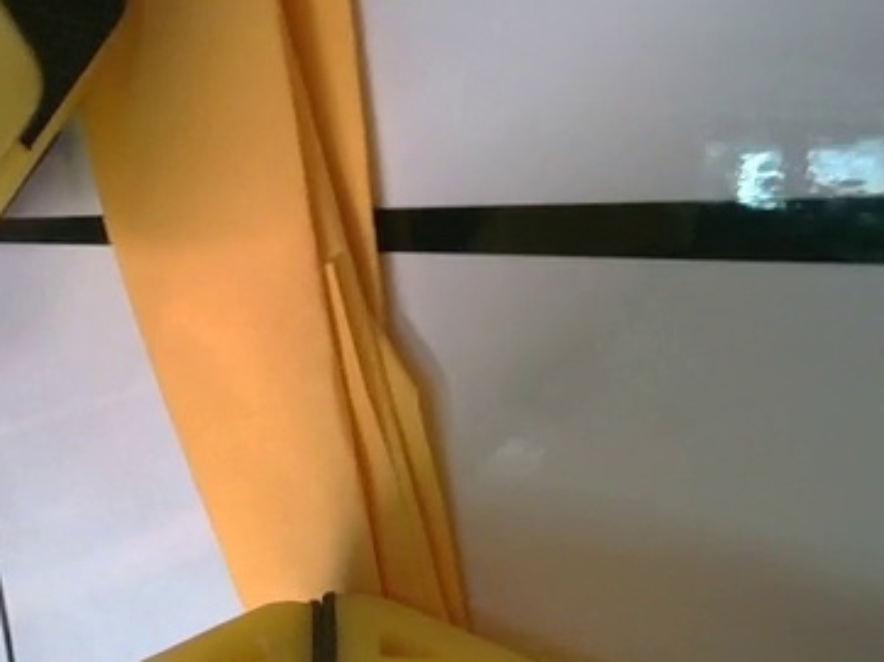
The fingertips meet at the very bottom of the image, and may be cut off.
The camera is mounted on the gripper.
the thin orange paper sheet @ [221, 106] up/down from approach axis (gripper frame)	4.7 cm up
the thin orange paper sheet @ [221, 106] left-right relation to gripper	Left
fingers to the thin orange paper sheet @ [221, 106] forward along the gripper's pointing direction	2.4 cm
